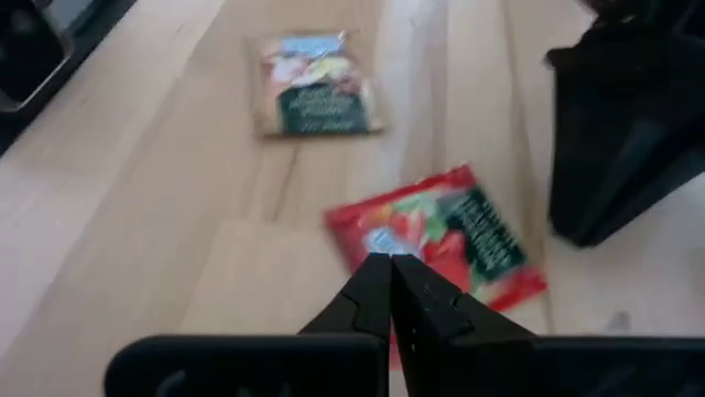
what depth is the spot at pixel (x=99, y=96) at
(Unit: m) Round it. 0.16 m
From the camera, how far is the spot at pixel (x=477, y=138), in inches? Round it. 8 in
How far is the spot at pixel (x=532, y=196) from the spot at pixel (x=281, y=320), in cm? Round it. 13 cm
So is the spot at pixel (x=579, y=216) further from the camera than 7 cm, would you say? yes
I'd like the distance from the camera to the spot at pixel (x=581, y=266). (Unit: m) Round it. 0.16 m
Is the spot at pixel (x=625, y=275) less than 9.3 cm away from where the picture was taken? no
